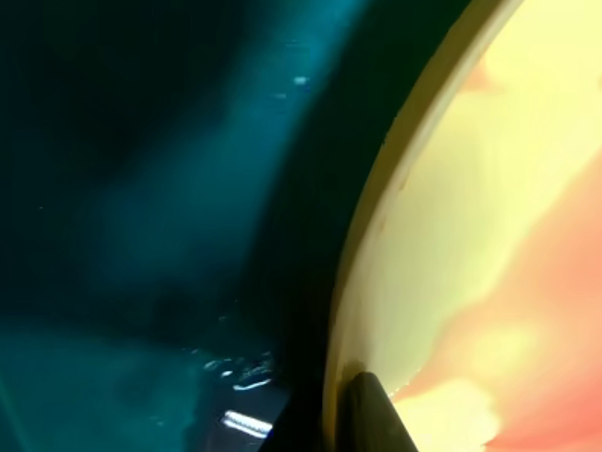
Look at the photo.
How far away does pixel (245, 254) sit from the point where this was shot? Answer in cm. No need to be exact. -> Roughly 8 cm.
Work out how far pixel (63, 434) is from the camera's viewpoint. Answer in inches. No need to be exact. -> Roughly 4 in.
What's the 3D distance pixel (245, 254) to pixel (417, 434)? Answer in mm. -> Roughly 60 mm.
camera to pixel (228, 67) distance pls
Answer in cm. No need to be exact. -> Roughly 6 cm.
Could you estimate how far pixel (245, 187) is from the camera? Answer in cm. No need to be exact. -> Roughly 7 cm.
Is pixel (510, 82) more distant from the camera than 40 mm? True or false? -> True.
